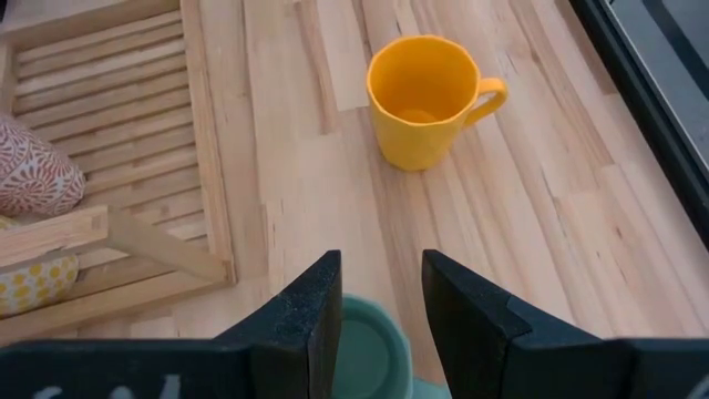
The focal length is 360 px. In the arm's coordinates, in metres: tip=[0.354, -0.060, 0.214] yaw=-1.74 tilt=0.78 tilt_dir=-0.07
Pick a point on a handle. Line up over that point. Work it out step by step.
Handle: pixel (493, 84)
Spot straight below the gripper: (386, 313)
Offset right in the picture ≈ 0.094 m
Offset up in the picture ≈ 0.180 m
Picture right, in the arm's axes = (cos(yaw), sin(yaw)) = (cos(-1.74), sin(-1.74)) = (-0.168, -0.986)
Picture up, in the arm's axes = (-sin(yaw), cos(yaw)) = (0.986, -0.168)
Move = offset right * picture right + offset up * picture up = 0.094 * (-0.168, -0.986) + 0.180 * (0.986, -0.168) = (0.162, -0.123) m
Target = tip + move = (0.354, -0.060) + (0.162, -0.123) = (0.516, -0.183) m
Distance to move = sqrt(0.162^2 + (-0.123)^2) = 0.203 m
Already lined up (within 0.02 m)? 0.203 >= 0.02, so no
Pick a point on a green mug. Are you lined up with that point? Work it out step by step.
Green mug: pixel (372, 366)
Spot straight below the gripper: (386, 313)
Offset right in the picture ≈ -0.013 m
Offset up in the picture ≈ -0.032 m
Picture right, in the arm's axes = (cos(yaw), sin(yaw)) = (cos(-1.74), sin(-1.74)) = (-0.168, -0.986)
Picture up, in the arm's axes = (-sin(yaw), cos(yaw)) = (0.986, -0.168)
Move = offset right * picture right + offset up * picture up = -0.013 * (-0.168, -0.986) + (-0.032) * (0.986, -0.168) = (-0.029, 0.018) m
Target = tip + move = (0.354, -0.060) + (-0.029, 0.018) = (0.325, -0.042) m
Distance to move = sqrt((-0.029)^2 + 0.018^2) = 0.034 m
Lined up (within 0.02 m)? 0.034 >= 0.02, so no
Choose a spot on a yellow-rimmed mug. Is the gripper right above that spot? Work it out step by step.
Yellow-rimmed mug: pixel (427, 84)
Spot straight below the gripper: (386, 313)
Offset right in the picture ≈ 0.045 m
Offset up in the picture ≈ 0.212 m
Picture right, in the arm's axes = (cos(yaw), sin(yaw)) = (cos(-1.74), sin(-1.74)) = (-0.168, -0.986)
Picture up, in the arm's axes = (-sin(yaw), cos(yaw)) = (0.986, -0.168)
Move = offset right * picture right + offset up * picture up = 0.045 * (-0.168, -0.986) + 0.212 * (0.986, -0.168) = (0.201, -0.080) m
Target = tip + move = (0.354, -0.060) + (0.201, -0.080) = (0.555, -0.140) m
Distance to move = sqrt(0.201^2 + (-0.080)^2) = 0.216 m
Lined up (within 0.02 m)? 0.216 >= 0.02, so no
